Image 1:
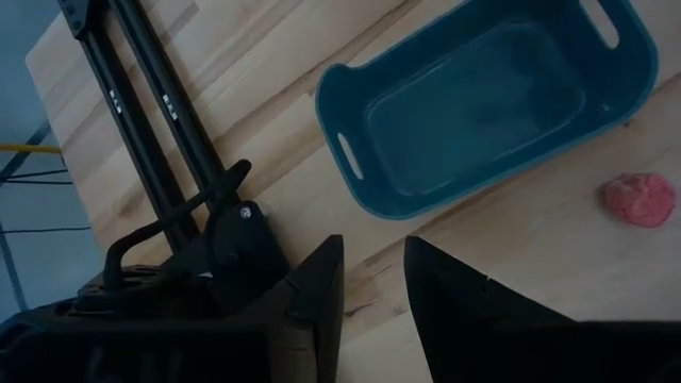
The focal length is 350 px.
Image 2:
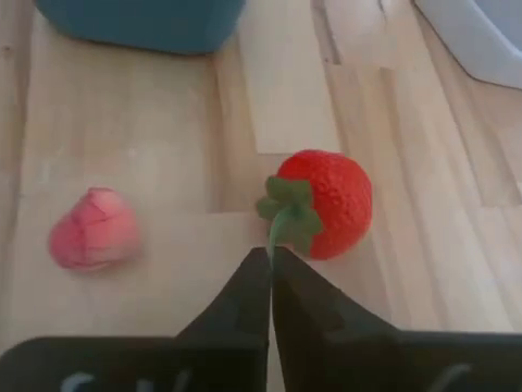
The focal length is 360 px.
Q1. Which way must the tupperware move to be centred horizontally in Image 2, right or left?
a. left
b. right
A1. b. right

